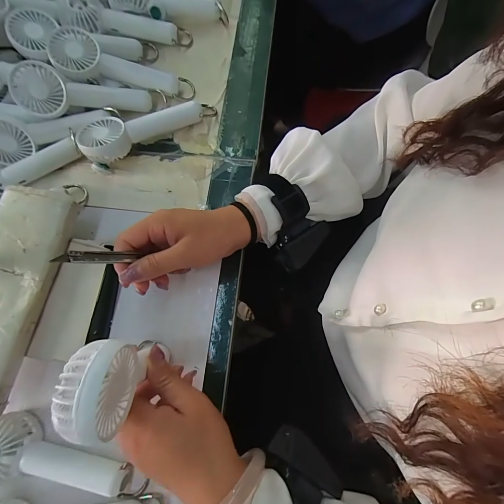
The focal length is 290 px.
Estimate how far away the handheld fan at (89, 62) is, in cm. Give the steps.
Edge pixels: (50, 35), (176, 96)
Actual size ~ 17.4 cm
Size in the image = sqrt((176 - 50)**2 + (96 - 35)**2) = 140 px
Distance = focal length * actual size / size in the image = 290 * 17.4 / 140 = 36.0 cm
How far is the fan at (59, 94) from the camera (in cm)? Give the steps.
Edge pixels: (7, 73), (147, 111)
Actual size ~ 17.3 cm
Size in the image = sqrt((147 - 7)**2 + (111 - 73)**2) = 145 px
Distance = focal length * actual size / size in the image = 290 * 17.3 / 145 = 34.6 cm
